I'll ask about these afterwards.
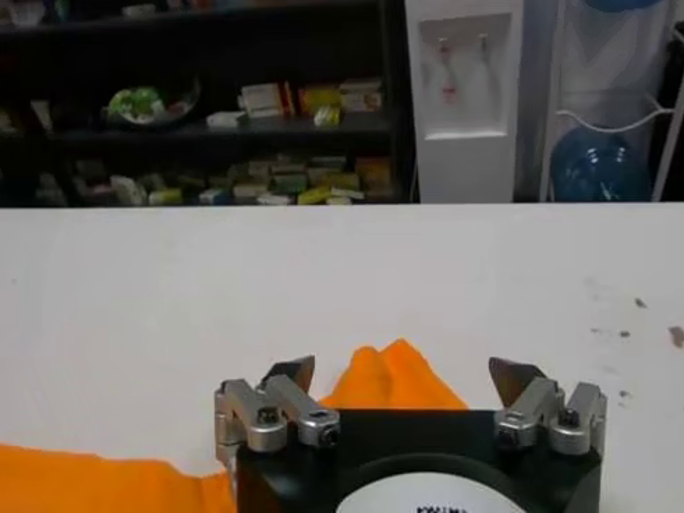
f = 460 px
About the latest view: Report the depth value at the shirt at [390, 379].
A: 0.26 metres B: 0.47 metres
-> A
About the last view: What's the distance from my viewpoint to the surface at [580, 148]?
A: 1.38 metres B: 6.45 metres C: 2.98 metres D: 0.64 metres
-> A
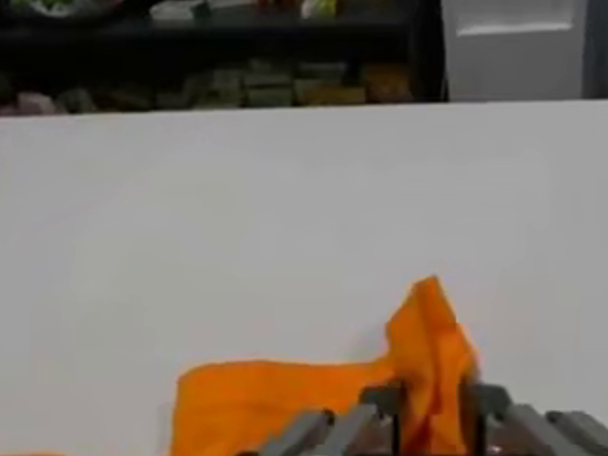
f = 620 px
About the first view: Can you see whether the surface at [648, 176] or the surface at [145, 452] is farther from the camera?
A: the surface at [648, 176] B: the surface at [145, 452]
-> A
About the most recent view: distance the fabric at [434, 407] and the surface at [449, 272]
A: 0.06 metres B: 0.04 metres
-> A
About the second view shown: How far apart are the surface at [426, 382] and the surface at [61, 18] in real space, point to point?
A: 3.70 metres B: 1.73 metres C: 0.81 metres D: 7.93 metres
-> B
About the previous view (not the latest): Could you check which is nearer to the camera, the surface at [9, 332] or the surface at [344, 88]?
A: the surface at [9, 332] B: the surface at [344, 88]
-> A
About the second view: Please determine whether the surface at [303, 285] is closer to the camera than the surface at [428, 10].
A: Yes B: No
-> A
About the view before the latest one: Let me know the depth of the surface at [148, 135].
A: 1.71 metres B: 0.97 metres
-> A
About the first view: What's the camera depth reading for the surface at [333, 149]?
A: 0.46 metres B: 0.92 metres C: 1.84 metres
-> C
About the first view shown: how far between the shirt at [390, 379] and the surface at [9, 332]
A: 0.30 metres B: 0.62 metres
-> A
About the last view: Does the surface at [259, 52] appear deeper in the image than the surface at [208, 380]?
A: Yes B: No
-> A
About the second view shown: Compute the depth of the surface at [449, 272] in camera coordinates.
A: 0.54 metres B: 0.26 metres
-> B
